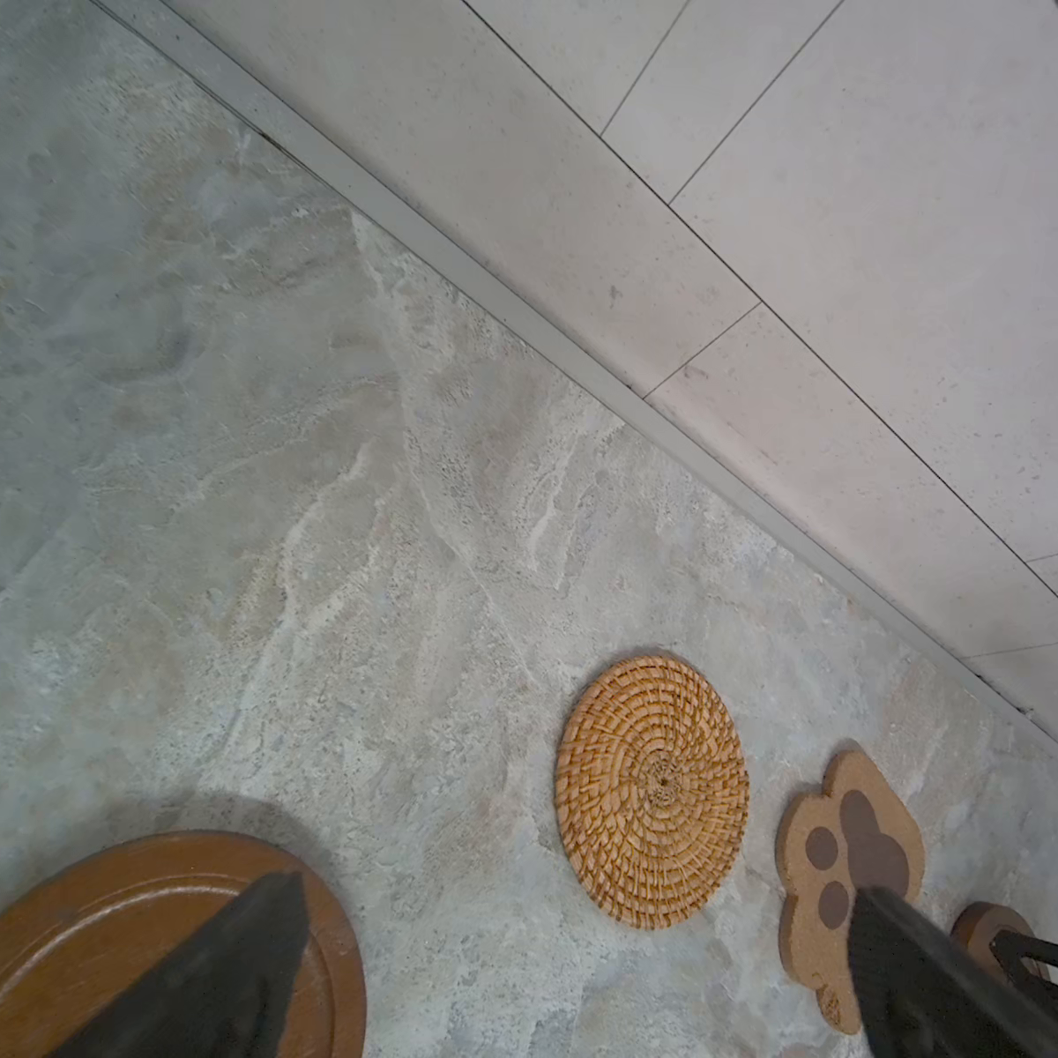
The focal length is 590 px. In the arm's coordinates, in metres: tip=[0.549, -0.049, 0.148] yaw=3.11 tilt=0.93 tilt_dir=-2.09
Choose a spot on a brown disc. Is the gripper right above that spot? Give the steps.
Brown disc: pixel (93, 927)
Where the gripper would land: (362, 836)
Offset right in the picture ≈ -0.070 m
Offset up in the picture ≈ -0.017 m
Picture right, in the arm's axes = (cos(yaw), sin(yaw)) = (cos(3.11), sin(3.11)) = (-1.000, 0.032)
Picture up, in the arm's axes = (-sin(yaw), cos(yaw)) = (-0.032, -1.000)
Move = offset right × picture right + offset up × picture up = -0.070 × (-1.000, 0.032) + (-0.017) × (-0.032, -1.000) = (0.071, 0.015) m
New position = tip + move = (0.549, -0.049) + (0.071, 0.015) = (0.620, -0.034) m
Distance to move = √(0.071² + 0.015²) = 0.073 m
Lined up (within 0.02 m)? 0.073 ≥ 0.02, so no
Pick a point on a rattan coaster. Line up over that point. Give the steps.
Rattan coaster: pixel (651, 777)
Where the gripper would land: (362, 836)
Offset right in the picture ≈ 0.123 m
Offset up in the picture ≈ 0.016 m
Picture right, in the arm's axes = (cos(yaw), sin(yaw)) = (cos(3.11), sin(3.11)) = (-1.000, 0.032)
Picture up, in the arm's axes = (-sin(yaw), cos(yaw)) = (-0.032, -1.000)
Move = offset right × picture right + offset up × picture up = 0.123 × (-1.000, 0.032) + 0.016 × (-0.032, -1.000) = (-0.124, -0.012) m
New position = tip + move = (0.549, -0.049) + (-0.124, -0.012) = (0.425, -0.061) m
Distance to move = √((-0.124)² + (-0.012)²) = 0.125 m
Lined up before the move (within 0.02 m)? 0.125 ≥ 0.02, so no
